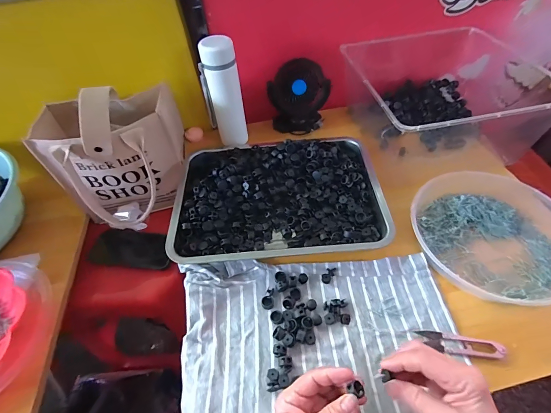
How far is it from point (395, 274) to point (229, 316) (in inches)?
9.69

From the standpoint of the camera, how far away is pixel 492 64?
28.14 inches

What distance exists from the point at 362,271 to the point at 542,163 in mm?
756

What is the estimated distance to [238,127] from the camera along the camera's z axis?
61.9 centimetres

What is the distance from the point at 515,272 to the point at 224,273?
421mm

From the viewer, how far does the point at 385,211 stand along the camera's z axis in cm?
47.8

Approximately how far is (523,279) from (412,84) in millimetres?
504

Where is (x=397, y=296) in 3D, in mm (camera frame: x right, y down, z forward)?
(171, 126, 427)

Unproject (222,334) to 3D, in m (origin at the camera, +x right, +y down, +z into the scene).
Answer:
(-0.071, 0.173, 0.414)

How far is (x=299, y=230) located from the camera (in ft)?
1.650

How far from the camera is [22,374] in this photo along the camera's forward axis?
1.430ft

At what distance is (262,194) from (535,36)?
0.716 meters

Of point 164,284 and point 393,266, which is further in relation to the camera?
point 164,284

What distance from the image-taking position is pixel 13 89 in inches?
49.50

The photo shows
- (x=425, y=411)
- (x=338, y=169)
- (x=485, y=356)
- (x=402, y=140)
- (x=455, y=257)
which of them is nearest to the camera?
(x=425, y=411)

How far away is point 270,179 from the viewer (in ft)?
1.775

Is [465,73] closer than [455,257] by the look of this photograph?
No

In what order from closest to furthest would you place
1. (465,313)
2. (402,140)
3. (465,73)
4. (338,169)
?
(465,313) → (338,169) → (402,140) → (465,73)

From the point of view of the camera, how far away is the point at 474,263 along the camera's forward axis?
0.447 m

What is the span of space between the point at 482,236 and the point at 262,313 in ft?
1.176

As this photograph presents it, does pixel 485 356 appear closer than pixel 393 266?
Yes

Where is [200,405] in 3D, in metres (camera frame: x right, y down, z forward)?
(-0.089, 0.236, 0.364)

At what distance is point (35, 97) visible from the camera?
133.8 centimetres
